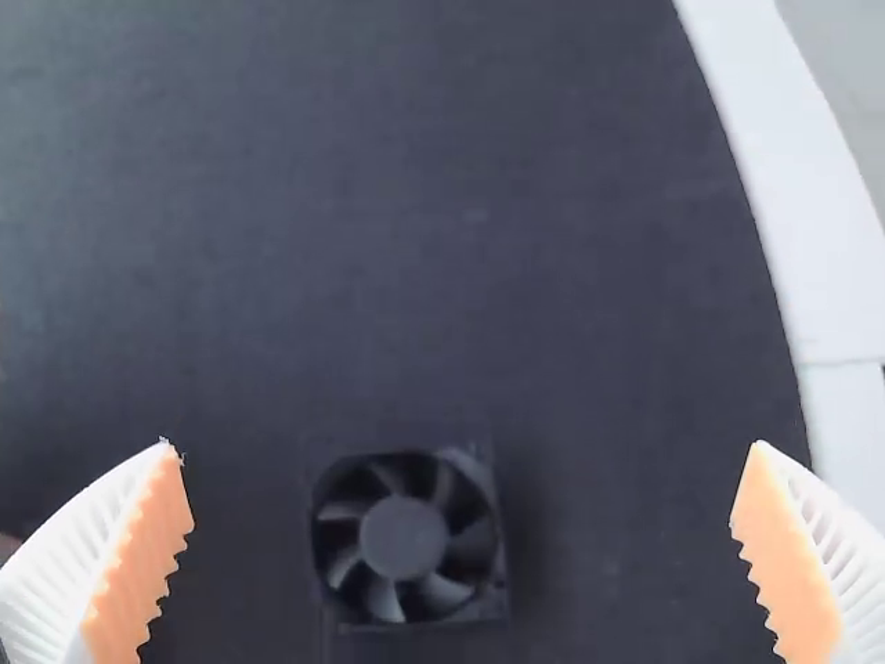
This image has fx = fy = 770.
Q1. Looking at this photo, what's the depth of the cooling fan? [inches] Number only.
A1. 14.1

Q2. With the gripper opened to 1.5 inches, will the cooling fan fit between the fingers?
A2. No.

